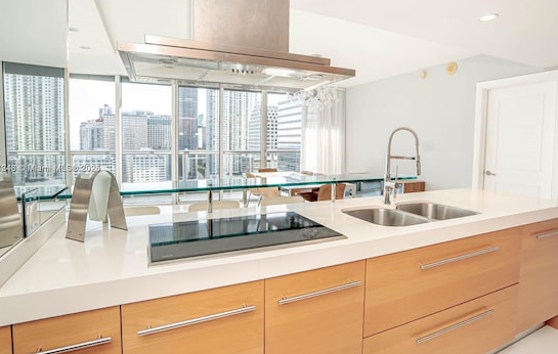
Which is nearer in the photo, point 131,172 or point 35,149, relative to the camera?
point 35,149

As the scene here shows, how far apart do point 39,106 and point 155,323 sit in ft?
2.74

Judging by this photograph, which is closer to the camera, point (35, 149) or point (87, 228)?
point (35, 149)

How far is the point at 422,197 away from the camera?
7.31 ft

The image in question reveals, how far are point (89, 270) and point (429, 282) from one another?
4.39ft

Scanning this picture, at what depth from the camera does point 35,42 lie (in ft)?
3.63

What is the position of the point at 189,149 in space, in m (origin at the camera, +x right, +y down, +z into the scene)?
(-1.76, -0.54, 6.49)

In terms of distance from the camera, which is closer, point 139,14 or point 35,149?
point 35,149

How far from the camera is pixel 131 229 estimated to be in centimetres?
145

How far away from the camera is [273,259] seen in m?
1.10

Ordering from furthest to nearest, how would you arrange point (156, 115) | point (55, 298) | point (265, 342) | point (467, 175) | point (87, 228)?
point (156, 115)
point (467, 175)
point (87, 228)
point (265, 342)
point (55, 298)

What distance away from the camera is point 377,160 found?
611cm

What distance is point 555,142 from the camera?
3.37 meters

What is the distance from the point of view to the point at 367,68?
16.5 ft

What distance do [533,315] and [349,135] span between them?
536 centimetres

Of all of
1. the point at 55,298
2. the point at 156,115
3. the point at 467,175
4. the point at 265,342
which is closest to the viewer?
the point at 55,298

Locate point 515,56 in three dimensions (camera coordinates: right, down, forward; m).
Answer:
(2.38, -1.21, 3.07)

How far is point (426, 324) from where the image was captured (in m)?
1.46

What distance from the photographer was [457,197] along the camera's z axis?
7.38 feet

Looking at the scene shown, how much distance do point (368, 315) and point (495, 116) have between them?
12.8 feet

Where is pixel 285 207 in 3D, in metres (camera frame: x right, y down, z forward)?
(0.04, 0.18, 1.96)

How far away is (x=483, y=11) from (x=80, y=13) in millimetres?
3383

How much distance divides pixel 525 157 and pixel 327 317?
381 centimetres
